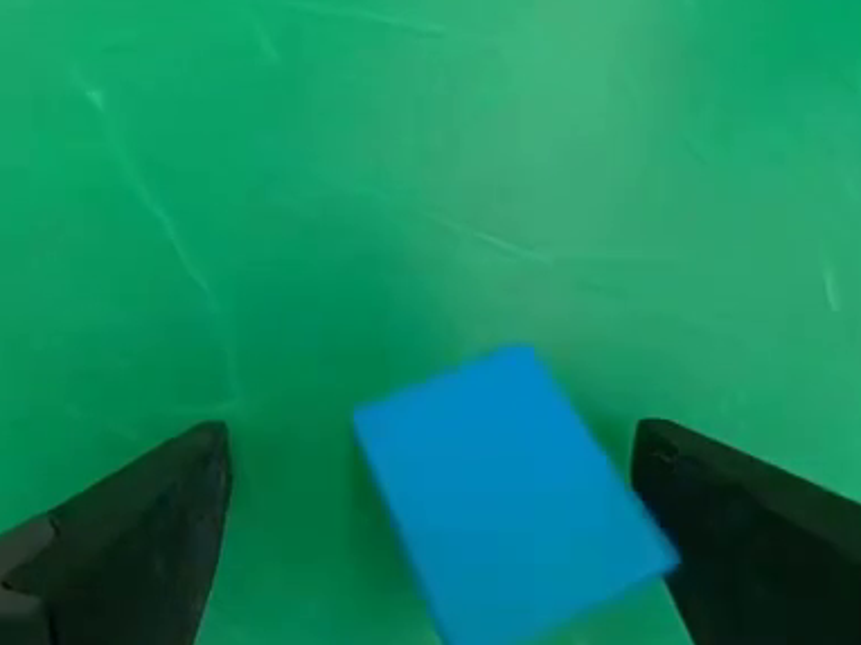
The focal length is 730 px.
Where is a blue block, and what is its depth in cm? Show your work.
Pixel: (512, 501)
Endpoints: (456, 369), (569, 620)
Size in the image = √((569 − 456)² + (620 − 369)²) = 275 px
Real size ≈ 3.6 cm
Distance = focal length × real size / size in the image = 730 × 3.6 / 275 = 9.6 cm
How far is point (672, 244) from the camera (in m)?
0.113
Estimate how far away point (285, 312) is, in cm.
11.1
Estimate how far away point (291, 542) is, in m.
0.110
